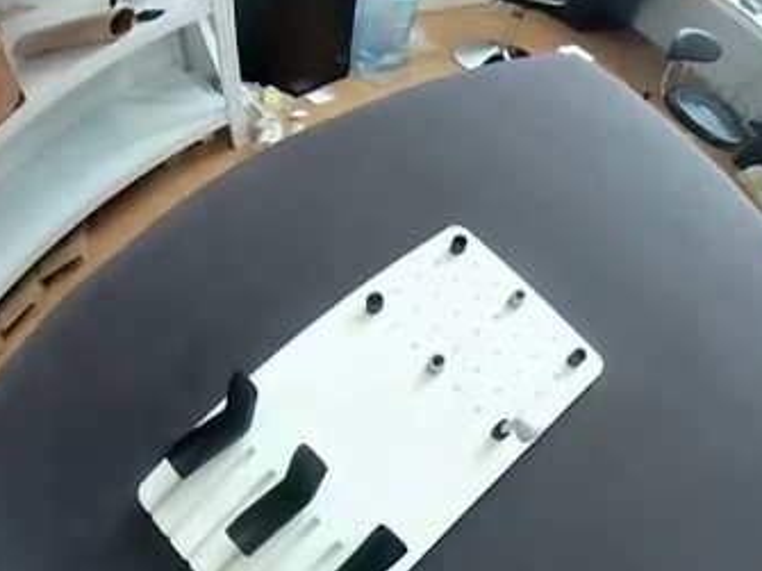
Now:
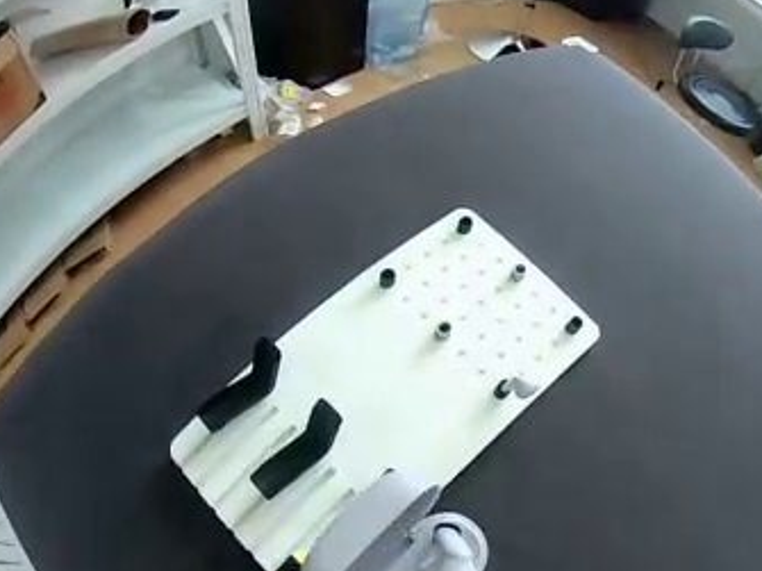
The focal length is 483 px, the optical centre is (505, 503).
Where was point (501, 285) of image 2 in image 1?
[498, 312]
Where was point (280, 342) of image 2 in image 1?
[256, 375]
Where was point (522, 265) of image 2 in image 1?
[520, 289]
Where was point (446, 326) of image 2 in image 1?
[440, 358]
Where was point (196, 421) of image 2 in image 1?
[165, 465]
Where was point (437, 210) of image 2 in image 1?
[428, 228]
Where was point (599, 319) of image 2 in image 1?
[603, 350]
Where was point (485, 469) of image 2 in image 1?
[484, 516]
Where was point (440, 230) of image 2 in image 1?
[431, 250]
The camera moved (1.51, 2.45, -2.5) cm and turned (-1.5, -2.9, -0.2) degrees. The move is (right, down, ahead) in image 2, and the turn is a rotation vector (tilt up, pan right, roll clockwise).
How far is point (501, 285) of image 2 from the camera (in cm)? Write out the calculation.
Same point in image 1: (498, 312)
Lens distortion: too large to triangulate
Estimated depth: about 34.3 cm
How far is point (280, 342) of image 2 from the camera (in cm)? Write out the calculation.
Same point in image 1: (256, 375)
Lens distortion: too large to triangulate
Estimated depth: about 30.0 cm
